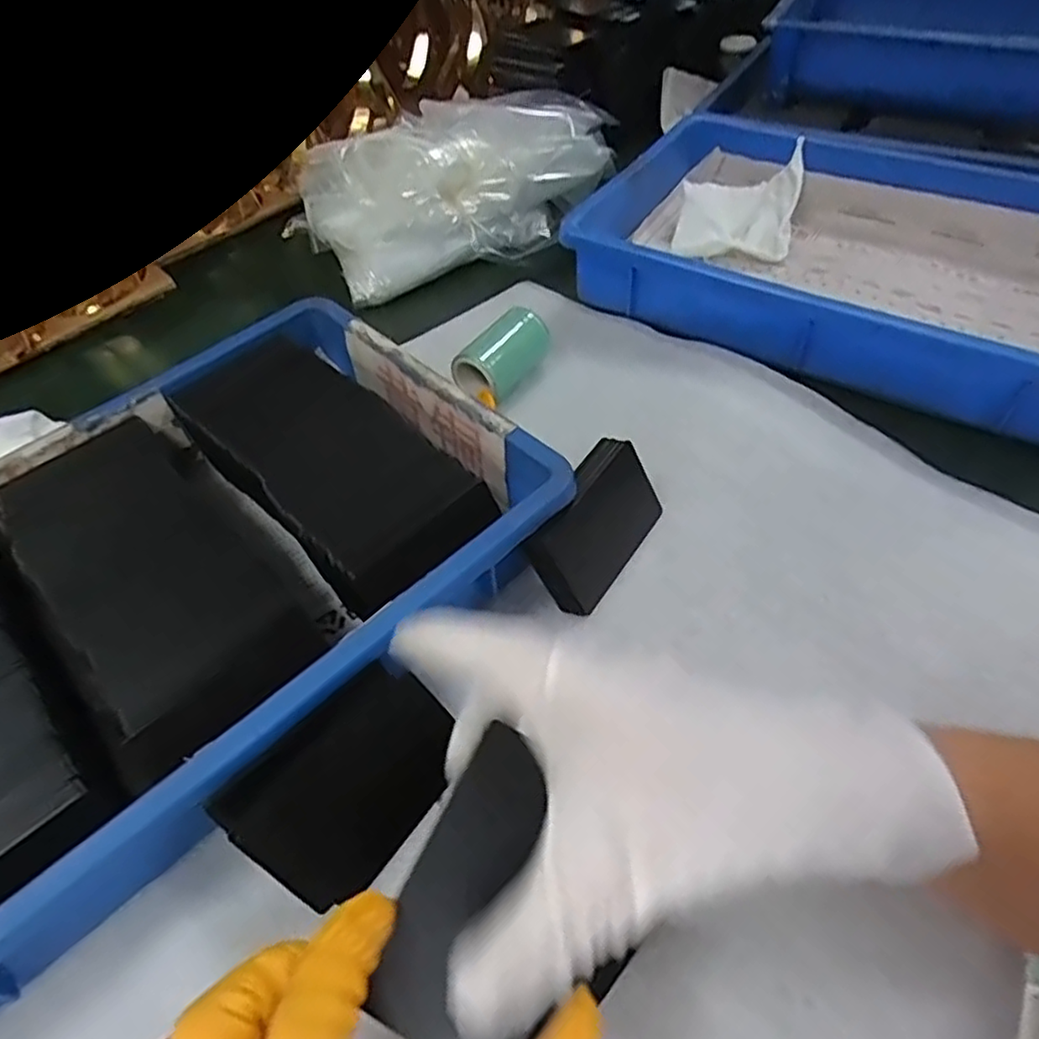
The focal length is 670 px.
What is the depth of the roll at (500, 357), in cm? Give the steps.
Endpoints: (540, 318), (466, 393)
Physical size: about 7.2 cm
Apparent size = sqrt((540 - 466)^2 + (393 - 318)^2) = 105 px
Depth = focal length * physical size / apparent size = 670 * 7.2 / 105 = 45.9 cm
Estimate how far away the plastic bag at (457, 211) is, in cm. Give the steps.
Endpoints: (302, 227), (614, 123)
Physical size: about 27.1 cm
Apparent size = sqrt((614 - 302)^2 + (227 - 123)^2) = 329 px
Depth = focal length * physical size / apparent size = 670 * 27.1 / 329 = 55.2 cm
